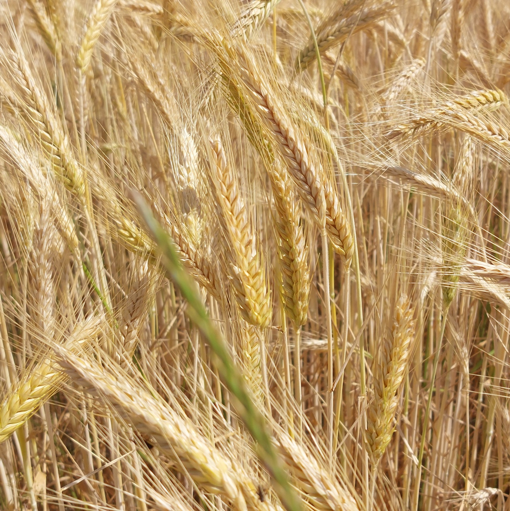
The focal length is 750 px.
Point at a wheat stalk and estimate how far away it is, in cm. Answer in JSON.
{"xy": [241, 243], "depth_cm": 30.7}
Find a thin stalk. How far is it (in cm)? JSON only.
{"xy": [287, 373], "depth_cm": 34.6}
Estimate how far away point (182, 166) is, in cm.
36.2
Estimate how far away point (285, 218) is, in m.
0.320
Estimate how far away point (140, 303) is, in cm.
33.7
